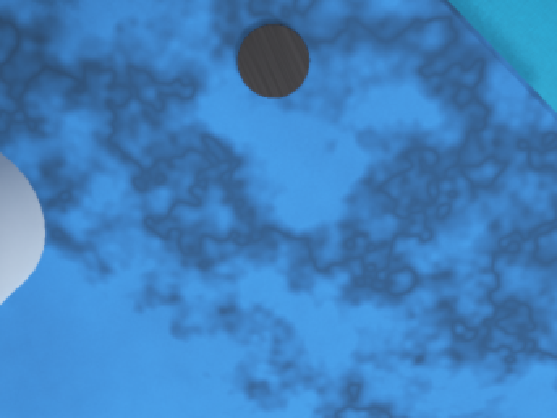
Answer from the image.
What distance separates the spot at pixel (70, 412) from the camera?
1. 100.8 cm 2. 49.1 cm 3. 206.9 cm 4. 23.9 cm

4. 23.9 cm

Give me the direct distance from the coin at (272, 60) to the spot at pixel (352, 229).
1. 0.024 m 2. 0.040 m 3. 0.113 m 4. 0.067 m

4. 0.067 m

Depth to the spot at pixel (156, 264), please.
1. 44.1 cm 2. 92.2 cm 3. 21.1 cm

3. 21.1 cm

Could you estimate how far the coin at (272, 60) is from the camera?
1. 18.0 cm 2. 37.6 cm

1. 18.0 cm

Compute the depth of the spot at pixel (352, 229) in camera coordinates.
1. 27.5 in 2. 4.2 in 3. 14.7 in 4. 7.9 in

4. 7.9 in

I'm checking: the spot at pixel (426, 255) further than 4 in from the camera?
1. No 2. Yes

2. Yes

